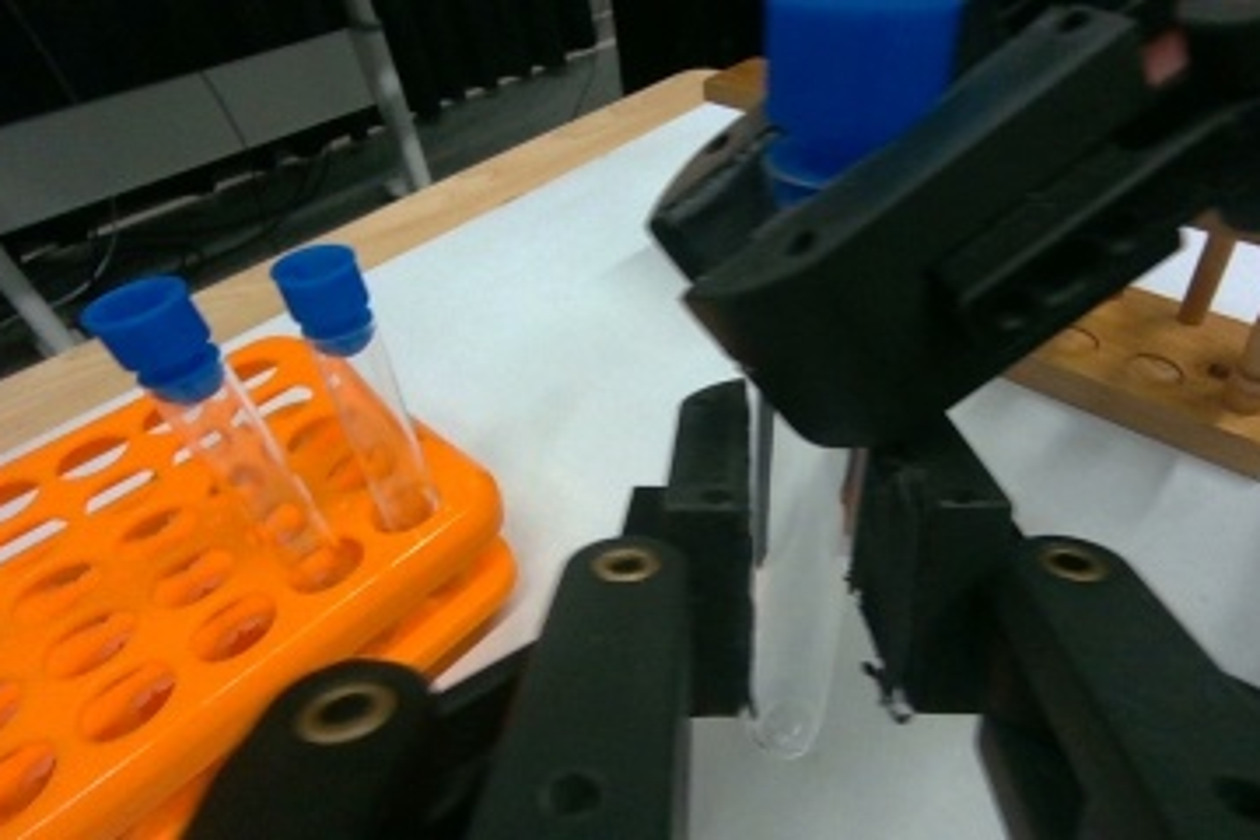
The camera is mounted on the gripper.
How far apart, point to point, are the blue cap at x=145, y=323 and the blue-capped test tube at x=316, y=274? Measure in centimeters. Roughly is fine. 3 cm.
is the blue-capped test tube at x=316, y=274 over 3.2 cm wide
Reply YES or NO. NO.
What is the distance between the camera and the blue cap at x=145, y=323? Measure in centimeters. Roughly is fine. 13 cm.
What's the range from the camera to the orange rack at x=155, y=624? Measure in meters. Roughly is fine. 0.17 m.
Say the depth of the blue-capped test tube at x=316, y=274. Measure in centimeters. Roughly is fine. 15 cm.
